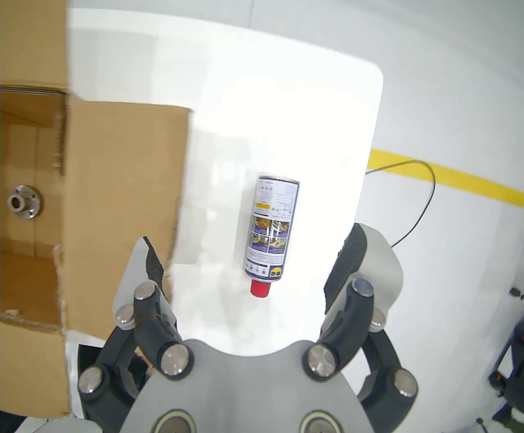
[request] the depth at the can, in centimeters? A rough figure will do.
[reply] 29
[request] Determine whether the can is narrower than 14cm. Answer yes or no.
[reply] Yes
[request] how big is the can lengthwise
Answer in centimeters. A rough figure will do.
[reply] 20
